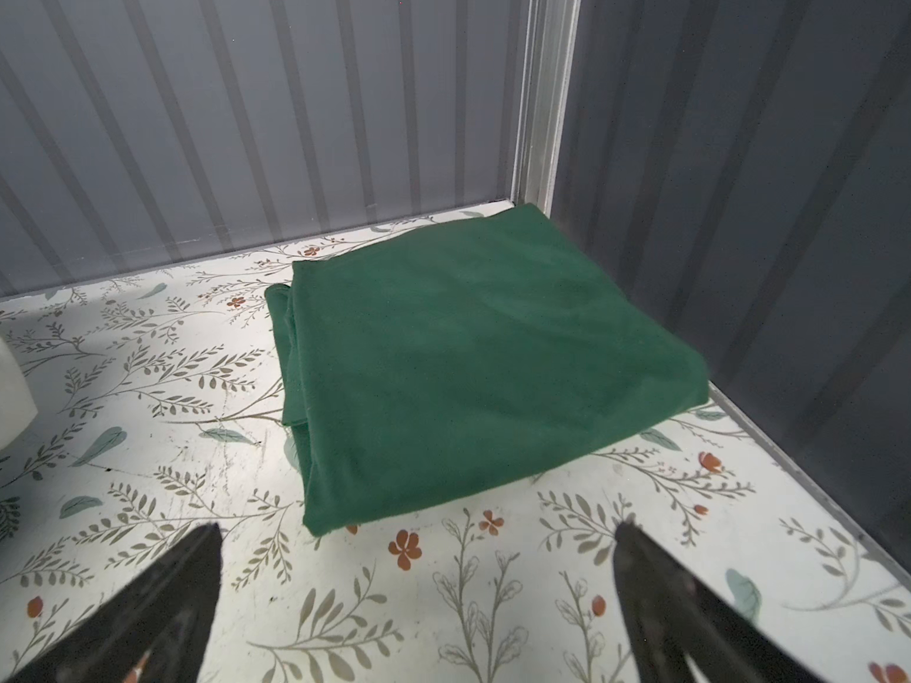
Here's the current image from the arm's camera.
The vertical direction in the picture that takes the bare floral table cover at [471, 588] to the dark green cloth t-shirt at [471, 358] is up.
Best lateral move for the gripper to clear the dark green cloth t-shirt at [471, 358]: left.
The sideways direction that takes the gripper toward the bare floral table cover at [471, 588] is right.
